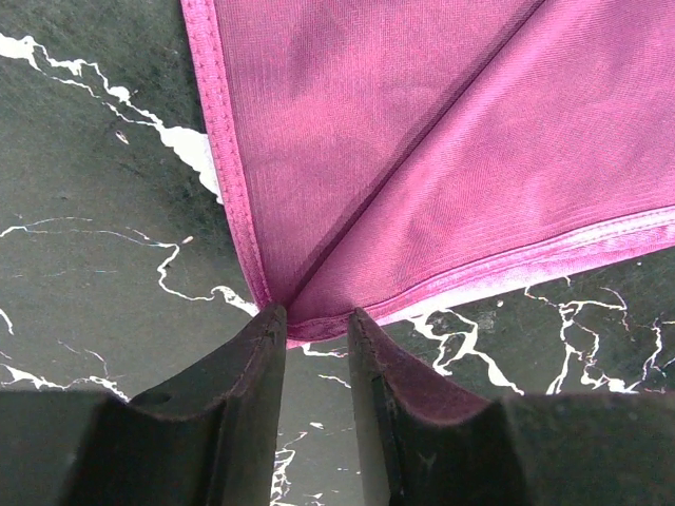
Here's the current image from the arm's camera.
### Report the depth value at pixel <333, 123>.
about 137 mm

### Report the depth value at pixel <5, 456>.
about 30 mm

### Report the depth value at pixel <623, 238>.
about 187 mm

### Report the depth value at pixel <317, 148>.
about 139 mm

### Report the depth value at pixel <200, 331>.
about 165 mm

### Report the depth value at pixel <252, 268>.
about 147 mm

